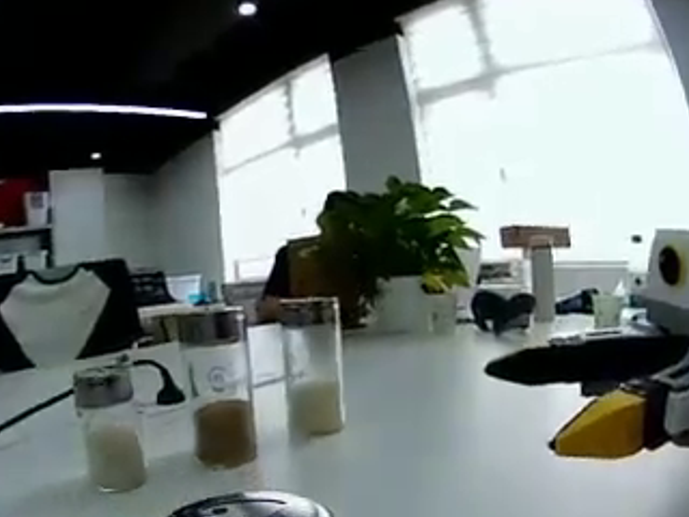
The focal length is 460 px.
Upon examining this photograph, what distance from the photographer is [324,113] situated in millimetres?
3674

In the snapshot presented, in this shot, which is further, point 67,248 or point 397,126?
point 67,248

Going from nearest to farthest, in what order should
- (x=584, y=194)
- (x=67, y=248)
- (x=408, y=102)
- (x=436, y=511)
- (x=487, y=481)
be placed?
(x=436, y=511) < (x=487, y=481) < (x=584, y=194) < (x=408, y=102) < (x=67, y=248)

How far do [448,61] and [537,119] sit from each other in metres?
0.733

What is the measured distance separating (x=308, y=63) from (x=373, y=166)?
1196 mm

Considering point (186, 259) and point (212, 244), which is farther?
point (186, 259)

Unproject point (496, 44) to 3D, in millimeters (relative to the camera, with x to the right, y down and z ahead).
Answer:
(988, -1369, 2525)

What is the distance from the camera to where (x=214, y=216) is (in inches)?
195.86

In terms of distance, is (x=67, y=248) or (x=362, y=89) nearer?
(x=362, y=89)

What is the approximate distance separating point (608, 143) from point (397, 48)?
157.1 cm

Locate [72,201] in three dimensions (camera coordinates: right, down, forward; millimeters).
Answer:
(-3078, -804, 4583)

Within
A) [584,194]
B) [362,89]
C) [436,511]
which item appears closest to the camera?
[436,511]

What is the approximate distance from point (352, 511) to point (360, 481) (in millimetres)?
57

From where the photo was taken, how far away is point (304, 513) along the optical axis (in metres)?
0.091

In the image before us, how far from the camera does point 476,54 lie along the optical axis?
2633mm

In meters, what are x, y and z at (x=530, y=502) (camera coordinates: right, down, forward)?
(0.143, 0.163, 0.273)

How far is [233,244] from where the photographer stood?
4.795 m

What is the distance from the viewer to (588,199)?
224.7cm

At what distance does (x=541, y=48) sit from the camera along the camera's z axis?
231.3cm

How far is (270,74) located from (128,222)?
103.58 inches

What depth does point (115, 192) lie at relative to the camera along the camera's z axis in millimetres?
5027

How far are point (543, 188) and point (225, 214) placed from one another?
3.455 metres

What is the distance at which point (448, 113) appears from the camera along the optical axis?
285.0cm
